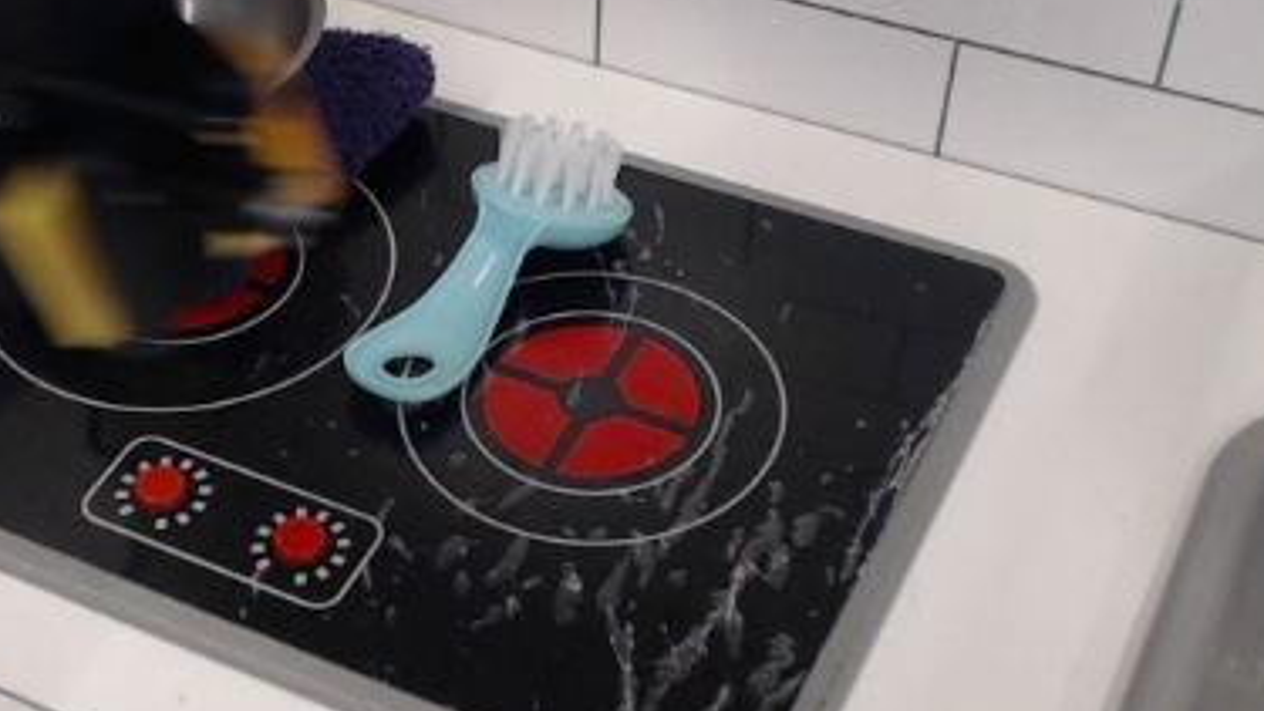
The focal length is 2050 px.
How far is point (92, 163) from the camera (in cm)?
35.7
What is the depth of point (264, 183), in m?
0.347
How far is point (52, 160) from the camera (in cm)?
39.6
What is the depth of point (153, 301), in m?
0.378
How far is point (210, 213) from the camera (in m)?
0.385
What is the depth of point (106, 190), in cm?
35.9
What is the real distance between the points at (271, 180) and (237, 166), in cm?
0.8
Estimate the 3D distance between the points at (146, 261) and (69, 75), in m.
0.037
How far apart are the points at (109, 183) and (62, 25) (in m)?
0.029
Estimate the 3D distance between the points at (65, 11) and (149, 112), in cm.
2.2
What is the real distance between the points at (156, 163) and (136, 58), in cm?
1.8
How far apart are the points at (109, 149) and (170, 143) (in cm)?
1.1
